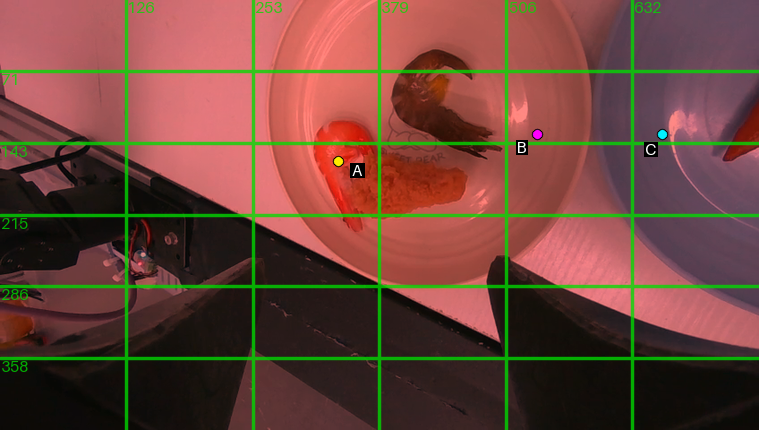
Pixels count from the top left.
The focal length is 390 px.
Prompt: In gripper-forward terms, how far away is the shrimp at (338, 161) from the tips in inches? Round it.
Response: 5 inches

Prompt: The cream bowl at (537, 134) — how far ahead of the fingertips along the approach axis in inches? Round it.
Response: 3 inches

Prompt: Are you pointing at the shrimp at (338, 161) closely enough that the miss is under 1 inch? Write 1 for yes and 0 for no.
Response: 0

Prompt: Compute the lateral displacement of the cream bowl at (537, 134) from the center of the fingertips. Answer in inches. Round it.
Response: 3 inches right

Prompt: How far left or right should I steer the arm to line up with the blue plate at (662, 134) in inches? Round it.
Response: 5 inches right

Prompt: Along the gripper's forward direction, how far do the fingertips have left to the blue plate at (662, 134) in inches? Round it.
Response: 3 inches

